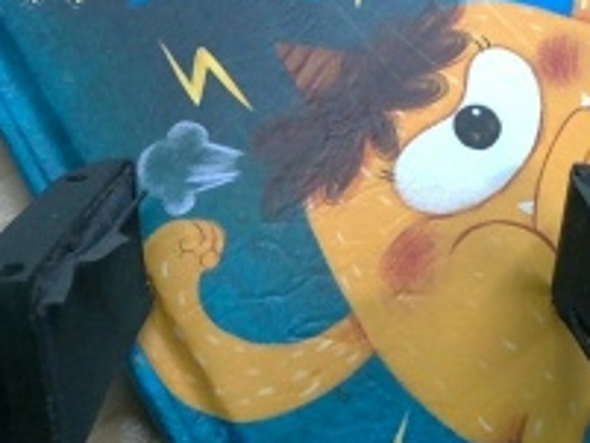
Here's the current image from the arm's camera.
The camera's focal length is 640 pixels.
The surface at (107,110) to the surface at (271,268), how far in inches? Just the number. 1.6
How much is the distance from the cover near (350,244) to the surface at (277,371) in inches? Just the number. 0.9
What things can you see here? An illustrated book and two black gripper fingers
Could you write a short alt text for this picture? A robot gripper's black fingers frame an illustrated book with a grumpy-looking cartoon monster on it.
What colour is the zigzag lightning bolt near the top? The lightning bolt is yellow.
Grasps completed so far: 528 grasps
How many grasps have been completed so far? So far, 528 grasps have been completed.
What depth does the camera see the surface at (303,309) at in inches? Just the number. 4.0
